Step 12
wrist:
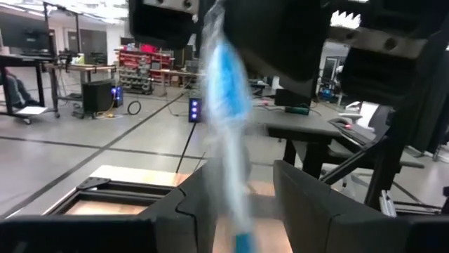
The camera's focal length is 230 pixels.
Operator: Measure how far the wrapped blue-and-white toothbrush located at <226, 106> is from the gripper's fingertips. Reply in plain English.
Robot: About 50 millimeters.
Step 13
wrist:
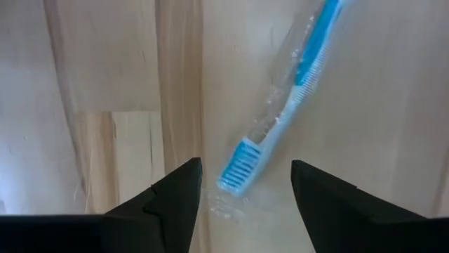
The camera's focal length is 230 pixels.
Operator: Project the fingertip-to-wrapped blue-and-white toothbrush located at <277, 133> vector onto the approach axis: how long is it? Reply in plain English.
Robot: Still 11 millimeters.
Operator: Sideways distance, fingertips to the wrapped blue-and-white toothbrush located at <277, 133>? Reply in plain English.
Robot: Around 16 millimeters right.
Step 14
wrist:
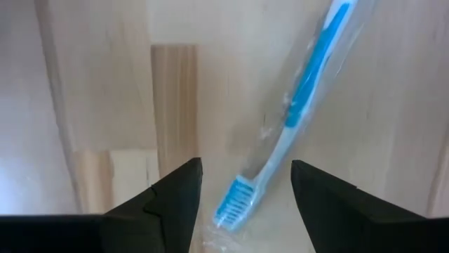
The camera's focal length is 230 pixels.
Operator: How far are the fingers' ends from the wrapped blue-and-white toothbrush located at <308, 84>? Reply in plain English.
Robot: Looks like 50 millimeters.
